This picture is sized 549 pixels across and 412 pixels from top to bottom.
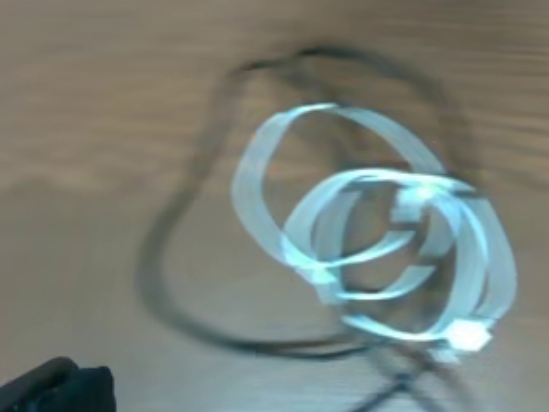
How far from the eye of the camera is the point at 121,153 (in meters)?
0.404

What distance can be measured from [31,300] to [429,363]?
24.1 cm

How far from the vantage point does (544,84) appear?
0.372 m

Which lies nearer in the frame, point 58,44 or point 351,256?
point 351,256

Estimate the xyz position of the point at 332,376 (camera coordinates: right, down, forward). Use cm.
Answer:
(3.6, 10.1, 37.2)

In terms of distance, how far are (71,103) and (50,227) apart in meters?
0.078

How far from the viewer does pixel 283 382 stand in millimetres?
376

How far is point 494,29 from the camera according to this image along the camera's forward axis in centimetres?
38.0

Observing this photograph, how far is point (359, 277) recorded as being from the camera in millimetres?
376

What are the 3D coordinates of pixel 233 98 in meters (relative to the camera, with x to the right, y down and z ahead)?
(-0.024, -0.068, 0.398)

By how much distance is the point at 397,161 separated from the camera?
0.380 meters

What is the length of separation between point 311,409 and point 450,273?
0.115 m

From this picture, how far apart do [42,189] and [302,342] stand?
184 millimetres

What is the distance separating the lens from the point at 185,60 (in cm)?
40.5

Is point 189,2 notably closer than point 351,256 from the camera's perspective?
No

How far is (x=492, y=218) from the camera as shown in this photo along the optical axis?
0.368 meters

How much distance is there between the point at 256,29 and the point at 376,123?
98 millimetres

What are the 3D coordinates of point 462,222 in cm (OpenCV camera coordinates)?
(11.6, 1.0, 37.1)

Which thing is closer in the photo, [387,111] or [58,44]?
[387,111]

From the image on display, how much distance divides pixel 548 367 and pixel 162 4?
331 mm

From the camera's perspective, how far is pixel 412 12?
38.9cm
